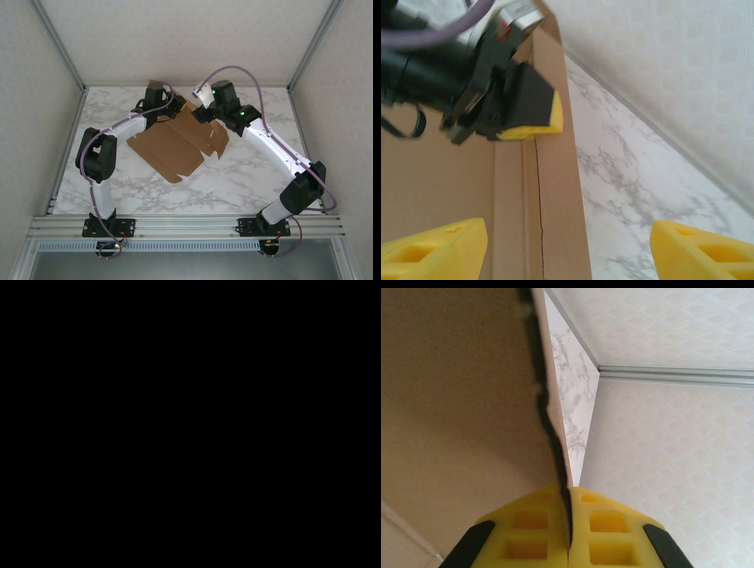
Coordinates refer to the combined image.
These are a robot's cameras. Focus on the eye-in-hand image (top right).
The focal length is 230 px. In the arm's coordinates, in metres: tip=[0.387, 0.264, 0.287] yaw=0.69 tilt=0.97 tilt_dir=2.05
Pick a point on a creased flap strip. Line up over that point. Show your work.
Creased flap strip: pixel (556, 193)
Where the gripper would land: (534, 247)
Error right in the picture ≈ 0.016 m
Error up in the picture ≈ 0.043 m
Picture right, in the arm's axes = (cos(yaw), sin(yaw)) = (cos(0.69), sin(0.69)) = (0.771, 0.637)
Picture up, in the arm's axes = (-sin(yaw), cos(yaw)) = (-0.637, 0.771)
Move = error right * picture right + error up * picture up = 0.016 * (0.771, 0.637) + 0.043 * (-0.637, 0.771) = (-0.015, 0.043) m
New position = tip + move = (0.387, 0.264) + (-0.015, 0.043) = (0.372, 0.307) m
Distance to move = sqrt((-0.015)^2 + 0.043^2) = 0.046 m
Lined up to begin with (within 0.02 m)? 0.046 >= 0.02, so no
